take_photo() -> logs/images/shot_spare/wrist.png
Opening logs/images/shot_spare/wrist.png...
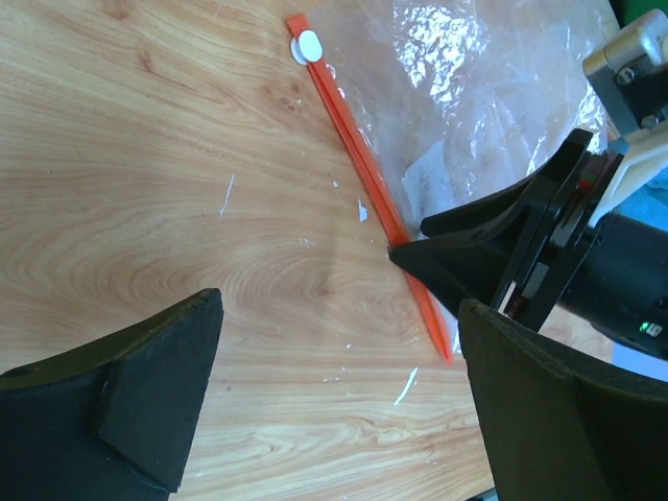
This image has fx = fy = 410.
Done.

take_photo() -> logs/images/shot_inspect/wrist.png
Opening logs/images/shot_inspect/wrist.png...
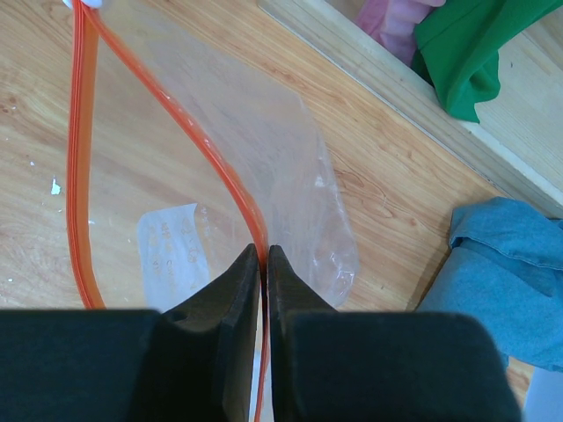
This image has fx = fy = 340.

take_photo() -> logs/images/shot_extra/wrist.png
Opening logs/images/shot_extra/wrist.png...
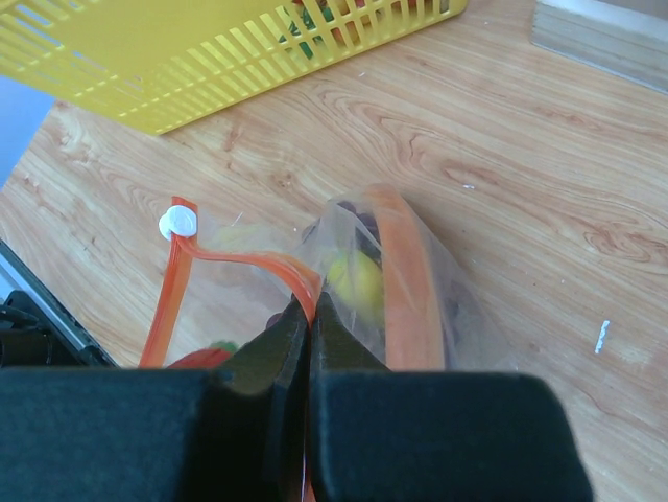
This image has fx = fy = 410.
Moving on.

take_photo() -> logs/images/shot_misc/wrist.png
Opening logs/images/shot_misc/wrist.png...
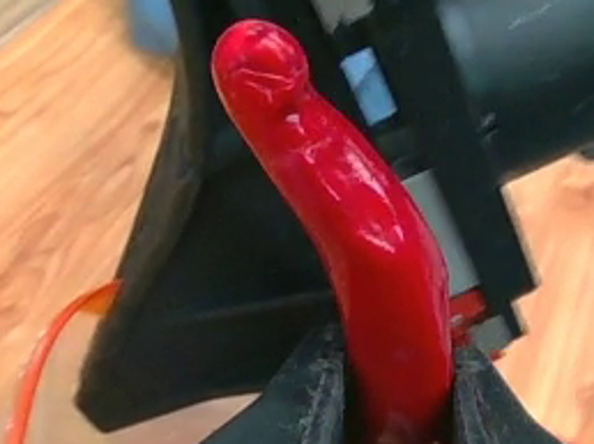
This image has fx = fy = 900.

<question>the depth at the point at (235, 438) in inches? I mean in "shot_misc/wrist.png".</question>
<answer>3.9</answer>
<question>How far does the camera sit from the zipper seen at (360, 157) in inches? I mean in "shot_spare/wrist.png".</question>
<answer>10.1</answer>
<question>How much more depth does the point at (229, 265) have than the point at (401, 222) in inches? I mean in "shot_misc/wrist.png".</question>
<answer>2.6</answer>
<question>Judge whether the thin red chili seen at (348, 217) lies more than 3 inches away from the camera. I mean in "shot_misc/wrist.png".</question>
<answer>yes</answer>
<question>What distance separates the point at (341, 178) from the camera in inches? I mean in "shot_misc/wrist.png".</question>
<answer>4.4</answer>
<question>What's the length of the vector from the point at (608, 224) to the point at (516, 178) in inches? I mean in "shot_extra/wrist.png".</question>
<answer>3.1</answer>
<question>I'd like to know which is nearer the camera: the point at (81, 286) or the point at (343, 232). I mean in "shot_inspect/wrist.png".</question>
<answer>point at (81, 286)</answer>
